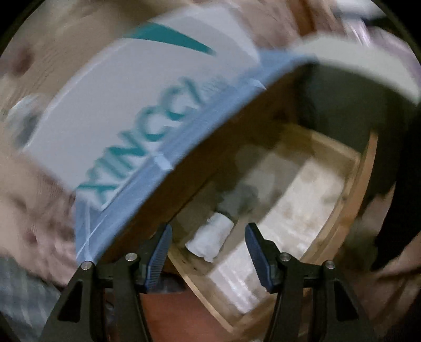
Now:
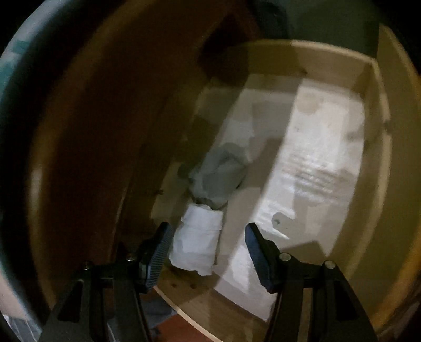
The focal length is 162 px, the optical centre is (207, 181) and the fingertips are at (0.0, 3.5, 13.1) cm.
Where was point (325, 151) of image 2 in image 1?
[307, 206]
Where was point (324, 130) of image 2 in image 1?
[311, 194]
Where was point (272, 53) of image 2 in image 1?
[297, 135]
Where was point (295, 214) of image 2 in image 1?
[279, 237]
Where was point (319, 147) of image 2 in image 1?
[304, 204]
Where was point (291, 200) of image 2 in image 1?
[279, 229]
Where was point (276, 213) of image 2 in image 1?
[267, 235]
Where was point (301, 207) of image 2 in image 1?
[284, 234]
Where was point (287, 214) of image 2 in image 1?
[275, 236]
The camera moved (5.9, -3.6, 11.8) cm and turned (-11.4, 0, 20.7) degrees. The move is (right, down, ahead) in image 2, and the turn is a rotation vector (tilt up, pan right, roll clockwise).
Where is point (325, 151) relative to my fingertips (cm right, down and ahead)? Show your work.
Same point in image 1: (307, 206)
Lens distortion: too large to triangulate
Estimated depth: about 13.7 cm
Right of the camera: about 12.6 cm
Down from the camera: about -3.2 cm
From the fingertips = (right, down, depth) - fingertips = (12.6, -3.2, 13.7) - (0.0, 3.5, 13.1) = (12.6, -6.7, 0.6) cm
Would closing now pinch that exact spot? no
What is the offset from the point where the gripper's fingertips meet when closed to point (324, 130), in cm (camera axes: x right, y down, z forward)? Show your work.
Same point in image 1: (311, 194)
Lens distortion: too large to triangulate
Estimated depth: about 13.8 cm
Right of the camera: about 13.0 cm
Down from the camera: about -5.7 cm
From the fingertips = (right, down, depth) - fingertips = (13.0, -5.7, 13.8) - (0.0, 3.5, 13.1) = (13.0, -9.2, 0.7) cm
Would closing now pinch that exact spot? no
